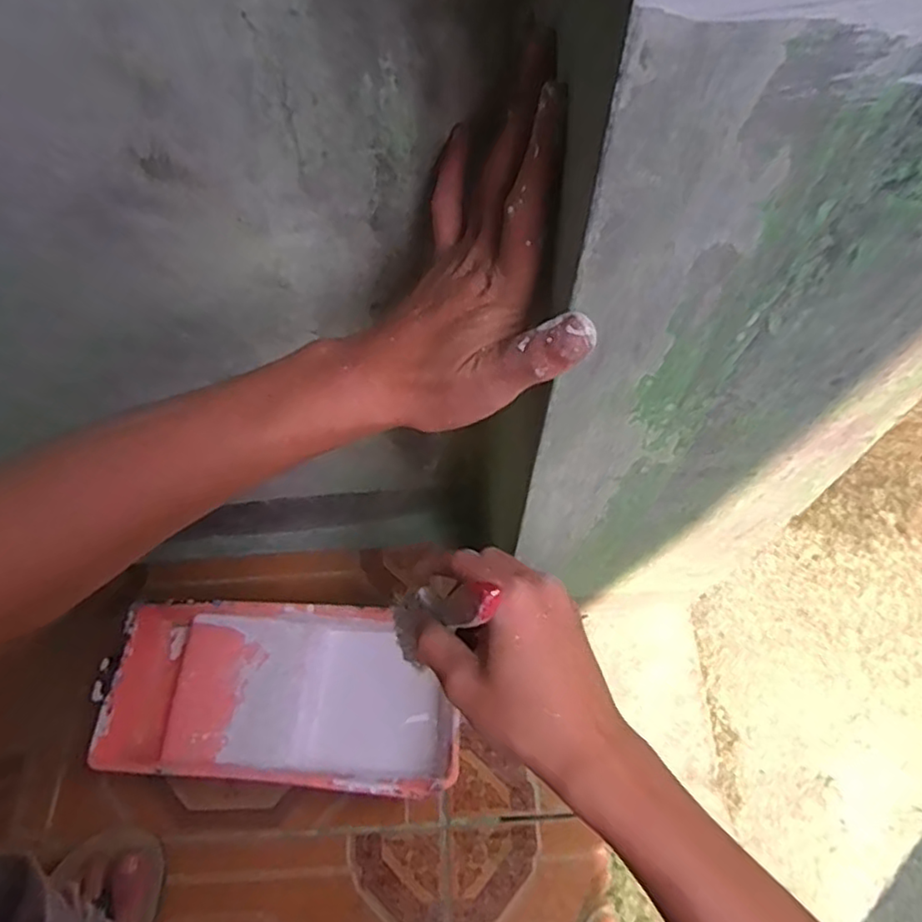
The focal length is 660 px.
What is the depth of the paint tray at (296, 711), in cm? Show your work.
Edges: (110, 683), (460, 716)
Physical size ≈ 33.9 cm
Apparent size = √((460 - 110)² + (716 - 683)²) = 352 px
Depth = focal length · physical size / apparent size = 660 · 33.9 / 352 = 63.6 cm
